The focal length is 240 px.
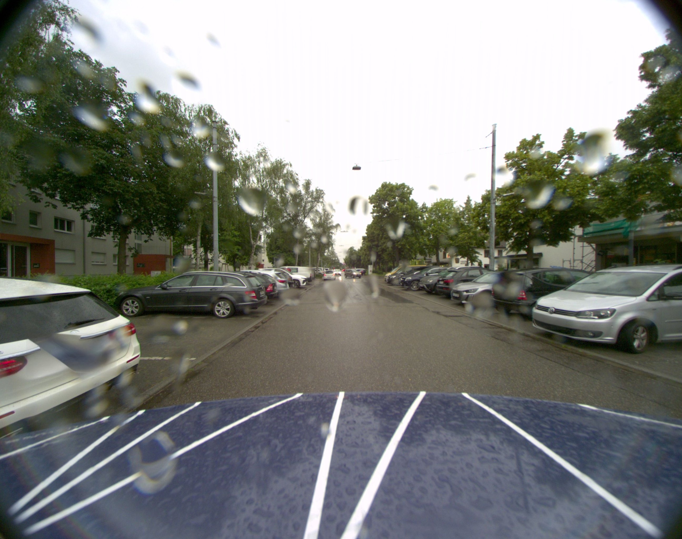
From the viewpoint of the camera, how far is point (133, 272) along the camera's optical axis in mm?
30100

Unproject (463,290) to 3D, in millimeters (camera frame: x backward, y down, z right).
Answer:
(-10128, 782, 5108)

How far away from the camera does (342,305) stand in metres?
11.0

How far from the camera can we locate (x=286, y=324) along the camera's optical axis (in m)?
7.48

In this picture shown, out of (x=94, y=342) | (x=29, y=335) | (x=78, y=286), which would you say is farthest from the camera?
(x=78, y=286)

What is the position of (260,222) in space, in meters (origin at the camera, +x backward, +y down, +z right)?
(-28.51, -5.87, -9.75)

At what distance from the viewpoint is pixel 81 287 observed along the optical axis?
7.28m

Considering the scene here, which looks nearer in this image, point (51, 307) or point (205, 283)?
point (51, 307)

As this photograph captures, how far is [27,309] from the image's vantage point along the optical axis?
223 cm

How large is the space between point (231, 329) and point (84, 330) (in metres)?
4.45

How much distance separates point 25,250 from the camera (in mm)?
15239

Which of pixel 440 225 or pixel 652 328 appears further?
pixel 440 225

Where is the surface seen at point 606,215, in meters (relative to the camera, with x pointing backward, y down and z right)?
(-10.87, -2.59, 11.97)

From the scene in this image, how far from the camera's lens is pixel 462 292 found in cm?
1006

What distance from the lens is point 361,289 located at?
19338 mm

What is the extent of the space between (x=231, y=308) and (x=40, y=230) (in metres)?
22.9

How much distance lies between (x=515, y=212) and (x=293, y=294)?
52.0 feet

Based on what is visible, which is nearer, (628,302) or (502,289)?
(628,302)

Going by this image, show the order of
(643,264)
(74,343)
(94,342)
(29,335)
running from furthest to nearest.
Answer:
1. (643,264)
2. (94,342)
3. (74,343)
4. (29,335)

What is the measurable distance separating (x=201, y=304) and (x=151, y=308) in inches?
59.7

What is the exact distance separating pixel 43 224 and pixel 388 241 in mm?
32039

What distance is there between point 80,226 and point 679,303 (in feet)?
117

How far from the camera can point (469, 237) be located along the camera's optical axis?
26486mm
